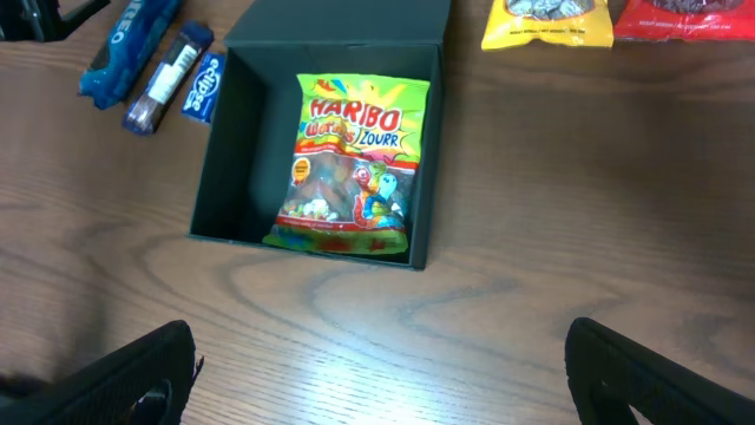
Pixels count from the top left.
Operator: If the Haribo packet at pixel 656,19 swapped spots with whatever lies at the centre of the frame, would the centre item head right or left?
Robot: right
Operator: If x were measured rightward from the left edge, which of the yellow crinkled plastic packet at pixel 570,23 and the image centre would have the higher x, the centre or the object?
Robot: the object
